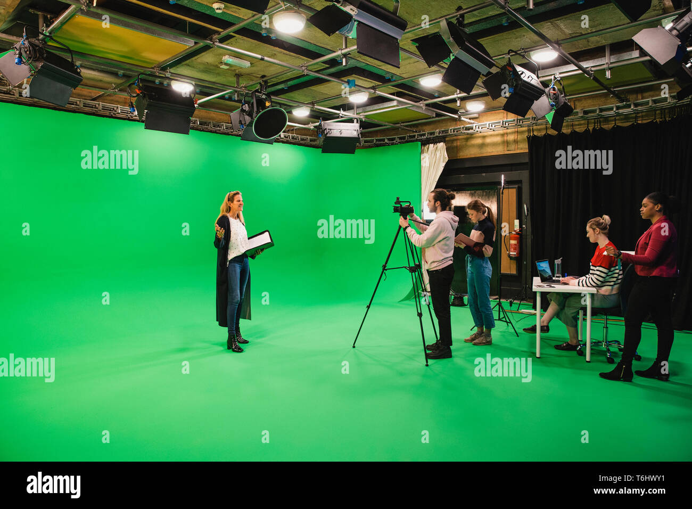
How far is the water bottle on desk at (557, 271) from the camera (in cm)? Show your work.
Edge pixels: (558, 258), (558, 282)
Actual span ≈ 25.5 cm
Apparent span = 282 − 258 = 24 px
Focal length ≈ 430 px
Depth = focal length × actual span / apparent span = 430 × 25.5 / 24 = 456.9 cm
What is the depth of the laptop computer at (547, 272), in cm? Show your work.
Edge pixels: (536, 261), (561, 283)
Actual span ≈ 33.1 cm
Apparent span = √((561 − 536)² + (283 − 261)²) = 33 px
Depth = focal length × actual span / apparent span = 430 × 33.1 / 33 = 431.3 cm
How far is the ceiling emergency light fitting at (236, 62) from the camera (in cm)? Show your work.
Edge pixels: (222, 57), (250, 66)
Actual span ≈ 31.7 cm
Apparent span = √((250 − 222)² + (66 − 57)²) = 29 px
Depth = focal length × actual span / apparent span = 430 × 31.7 / 29 = 470.0 cm
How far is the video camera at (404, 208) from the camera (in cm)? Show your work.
Edge pixels: (394, 203), (413, 212)
Actual span ≈ 20.4 cm
Apparent span = √((413 − 394)² + (212 − 203)²) = 21 px
Depth = focal length × actual span / apparent span = 430 × 20.4 / 21 = 417.7 cm
